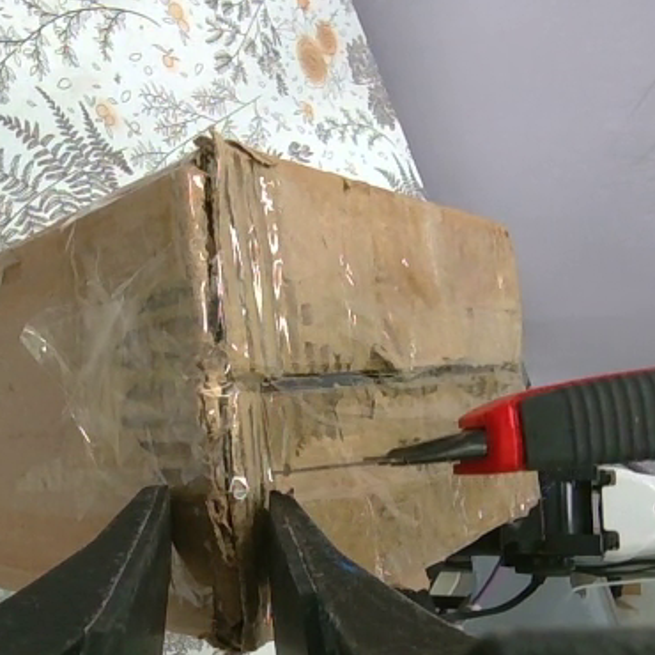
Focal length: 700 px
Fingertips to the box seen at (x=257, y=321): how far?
0.040 m.
